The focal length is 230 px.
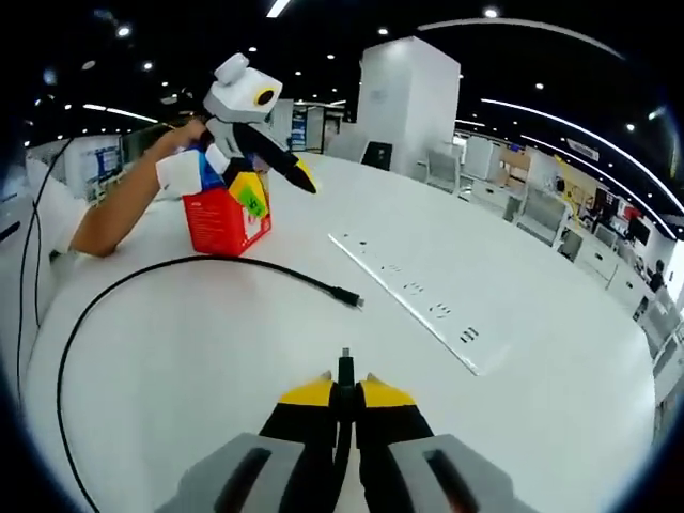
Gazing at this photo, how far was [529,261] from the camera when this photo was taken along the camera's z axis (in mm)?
359

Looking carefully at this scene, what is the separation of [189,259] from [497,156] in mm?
2381

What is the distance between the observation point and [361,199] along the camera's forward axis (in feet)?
1.728

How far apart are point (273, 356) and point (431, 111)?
3102 mm

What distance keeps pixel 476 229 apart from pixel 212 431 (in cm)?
57.0

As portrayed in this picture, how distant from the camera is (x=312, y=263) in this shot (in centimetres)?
27.0

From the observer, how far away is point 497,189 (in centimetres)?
156.5

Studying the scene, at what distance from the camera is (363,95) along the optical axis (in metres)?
2.533

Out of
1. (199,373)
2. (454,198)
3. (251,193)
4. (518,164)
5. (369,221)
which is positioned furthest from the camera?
(518,164)

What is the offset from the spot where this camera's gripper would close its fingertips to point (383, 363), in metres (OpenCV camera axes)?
(0.019, 0.017, 0.036)

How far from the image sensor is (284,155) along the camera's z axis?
0.810 ft

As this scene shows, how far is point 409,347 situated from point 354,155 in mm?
1545

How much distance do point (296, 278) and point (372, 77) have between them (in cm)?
340.9

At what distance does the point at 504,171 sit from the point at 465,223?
2.466 m

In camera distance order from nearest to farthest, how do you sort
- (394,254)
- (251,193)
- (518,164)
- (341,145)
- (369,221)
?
(251,193) → (394,254) → (369,221) → (341,145) → (518,164)

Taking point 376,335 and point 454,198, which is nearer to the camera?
point 376,335

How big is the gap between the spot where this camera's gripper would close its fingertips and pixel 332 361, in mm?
42

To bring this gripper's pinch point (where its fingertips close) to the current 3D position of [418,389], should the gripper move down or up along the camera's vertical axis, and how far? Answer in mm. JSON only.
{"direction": "down", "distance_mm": 32}

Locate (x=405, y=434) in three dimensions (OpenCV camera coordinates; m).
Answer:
(0.020, 0.053, 0.057)

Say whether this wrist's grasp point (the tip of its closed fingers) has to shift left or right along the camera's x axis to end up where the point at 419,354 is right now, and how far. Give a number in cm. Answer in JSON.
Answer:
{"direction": "right", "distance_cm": 5.1}

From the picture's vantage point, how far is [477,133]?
3.956m

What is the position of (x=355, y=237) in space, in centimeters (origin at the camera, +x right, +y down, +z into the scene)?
(1.6, -5.0, 33.9)

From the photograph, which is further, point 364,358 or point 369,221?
point 369,221

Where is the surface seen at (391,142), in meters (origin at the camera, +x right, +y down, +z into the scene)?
(0.582, -1.584, 2.429)

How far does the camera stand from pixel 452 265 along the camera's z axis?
0.301 m

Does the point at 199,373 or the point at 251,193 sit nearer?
the point at 199,373

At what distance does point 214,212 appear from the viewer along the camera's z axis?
0.234 metres
